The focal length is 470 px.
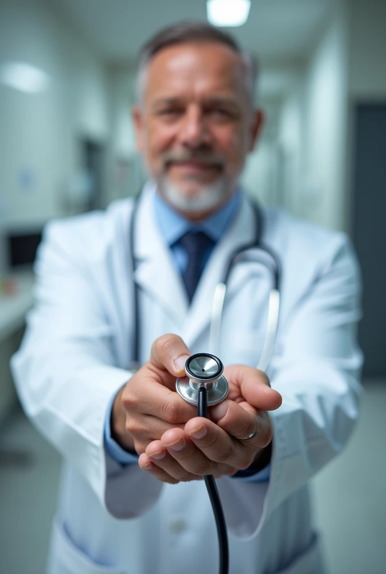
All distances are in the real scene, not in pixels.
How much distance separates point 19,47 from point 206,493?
2.16m

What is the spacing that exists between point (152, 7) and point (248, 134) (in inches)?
33.7

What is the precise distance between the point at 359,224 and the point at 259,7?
4.35 ft

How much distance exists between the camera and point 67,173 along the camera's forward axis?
9.20 ft

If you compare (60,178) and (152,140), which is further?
(60,178)

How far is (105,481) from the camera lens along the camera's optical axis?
0.40 m

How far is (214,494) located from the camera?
295 millimetres

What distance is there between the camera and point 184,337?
0.51 meters

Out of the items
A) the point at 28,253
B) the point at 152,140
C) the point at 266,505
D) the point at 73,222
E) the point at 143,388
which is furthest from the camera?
the point at 28,253

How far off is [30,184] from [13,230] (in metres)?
0.29

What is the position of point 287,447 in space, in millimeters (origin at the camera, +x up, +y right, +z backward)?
(-136, 80, -401)

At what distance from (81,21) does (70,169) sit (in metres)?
0.88

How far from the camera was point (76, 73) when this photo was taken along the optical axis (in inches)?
112

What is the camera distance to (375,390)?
2211mm

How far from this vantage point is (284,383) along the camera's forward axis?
458 mm

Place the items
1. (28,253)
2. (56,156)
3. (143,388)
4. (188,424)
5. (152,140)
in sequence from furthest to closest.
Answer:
(56,156) > (28,253) > (152,140) > (143,388) > (188,424)

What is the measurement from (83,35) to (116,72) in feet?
2.61

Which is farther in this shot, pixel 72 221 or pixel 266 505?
pixel 72 221

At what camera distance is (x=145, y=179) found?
128 inches

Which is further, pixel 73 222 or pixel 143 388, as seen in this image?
pixel 73 222

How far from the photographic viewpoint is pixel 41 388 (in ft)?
1.63

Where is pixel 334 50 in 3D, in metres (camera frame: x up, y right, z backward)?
(1.15, 0.69, -2.31)

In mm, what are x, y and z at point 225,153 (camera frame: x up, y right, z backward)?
(157, 39, -557)
